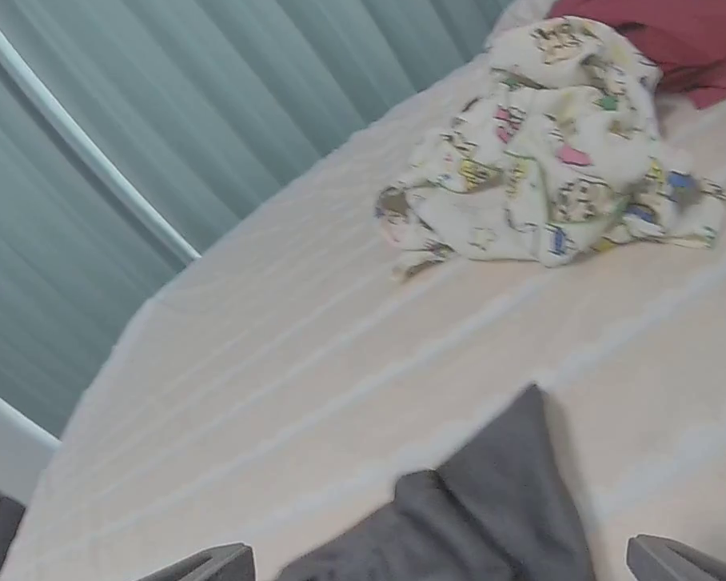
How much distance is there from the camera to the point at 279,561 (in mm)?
237

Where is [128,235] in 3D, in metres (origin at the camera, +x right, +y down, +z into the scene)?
(-0.964, -0.237, 1.623)

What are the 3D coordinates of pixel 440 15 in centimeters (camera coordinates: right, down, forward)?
(24.0, -97.4, 132.1)

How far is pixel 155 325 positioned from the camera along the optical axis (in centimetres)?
107.9

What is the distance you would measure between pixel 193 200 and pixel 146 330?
25.15 inches

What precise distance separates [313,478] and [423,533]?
0.116 meters

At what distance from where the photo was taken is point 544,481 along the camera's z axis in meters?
0.156

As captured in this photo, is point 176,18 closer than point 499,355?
No

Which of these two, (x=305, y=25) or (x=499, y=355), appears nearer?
(x=499, y=355)

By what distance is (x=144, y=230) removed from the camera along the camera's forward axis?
5.298 feet

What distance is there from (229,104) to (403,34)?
0.645 m

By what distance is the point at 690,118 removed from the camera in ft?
0.991

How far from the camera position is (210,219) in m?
1.617

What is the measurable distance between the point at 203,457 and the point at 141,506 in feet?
0.394

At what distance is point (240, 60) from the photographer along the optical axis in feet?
4.415

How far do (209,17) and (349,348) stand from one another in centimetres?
142.5

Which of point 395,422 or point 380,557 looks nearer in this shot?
point 380,557

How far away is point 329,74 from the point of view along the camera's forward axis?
1.390m

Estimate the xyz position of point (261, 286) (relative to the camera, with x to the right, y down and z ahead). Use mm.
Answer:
(-161, -8, 664)

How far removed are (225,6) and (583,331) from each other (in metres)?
1.542

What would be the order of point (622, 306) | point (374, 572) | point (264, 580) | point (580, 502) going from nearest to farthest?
1. point (580, 502)
2. point (374, 572)
3. point (622, 306)
4. point (264, 580)

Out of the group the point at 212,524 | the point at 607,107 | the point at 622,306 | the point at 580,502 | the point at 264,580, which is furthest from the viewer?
the point at 212,524

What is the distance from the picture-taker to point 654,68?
293mm
